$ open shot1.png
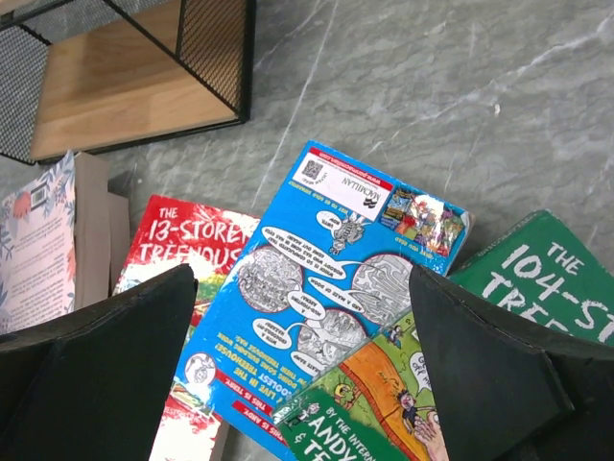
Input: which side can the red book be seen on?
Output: Left
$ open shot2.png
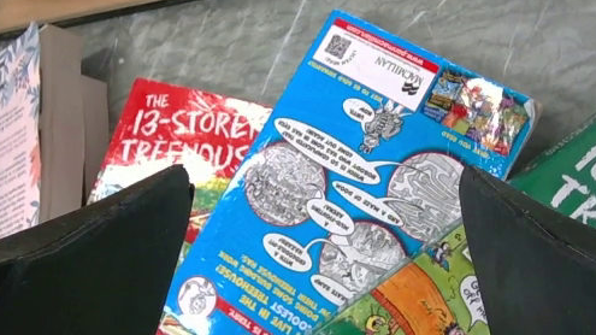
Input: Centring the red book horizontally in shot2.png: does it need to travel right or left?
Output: Right
